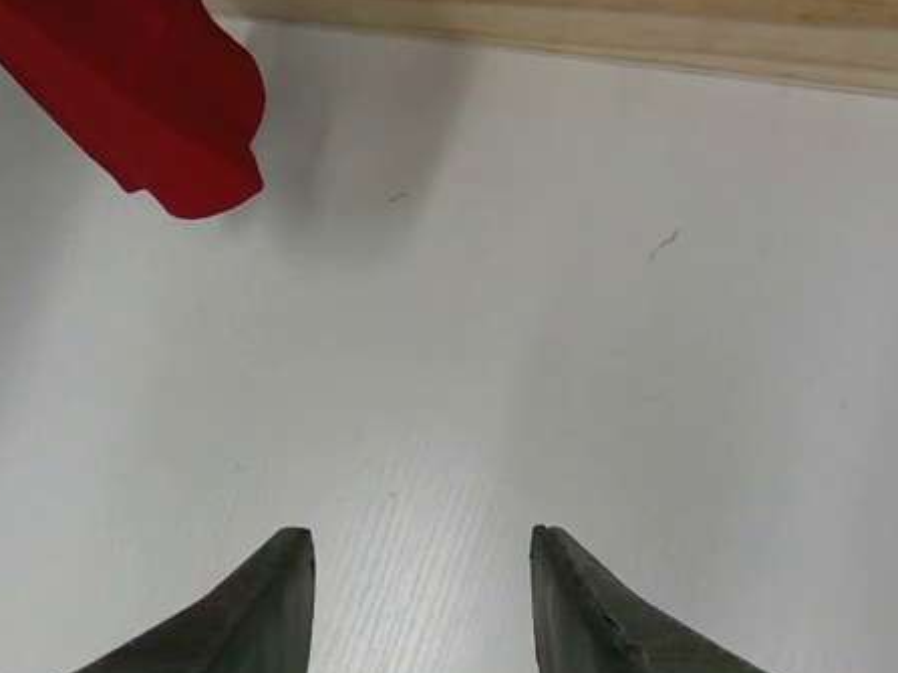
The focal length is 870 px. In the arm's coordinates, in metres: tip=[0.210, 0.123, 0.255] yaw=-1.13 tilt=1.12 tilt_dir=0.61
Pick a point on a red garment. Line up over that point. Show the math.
Red garment: pixel (97, 29)
Going straight down, the gripper lands at: (607, 595)
Gap right in the picture ≈ -0.150 m
Gap up in the picture ≈ 0.193 m
Picture right, in the arm's axes = (cos(yaw), sin(yaw)) = (cos(-1.13), sin(-1.13)) = (0.427, -0.904)
Picture up, in the arm's axes = (-sin(yaw), cos(yaw)) = (0.904, 0.427)
Move = gap right × picture right + gap up × picture up = -0.150 × (0.427, -0.904) + 0.193 × (0.904, 0.427) = (0.110, 0.218) m
New position = tip + move = (0.210, 0.123) + (0.110, 0.218) = (0.320, 0.341) m
Distance to move = √(0.110² + 0.218²) = 0.244 m
Lined up before moving (within 0.02 m)? 0.244 ≥ 0.02, so no
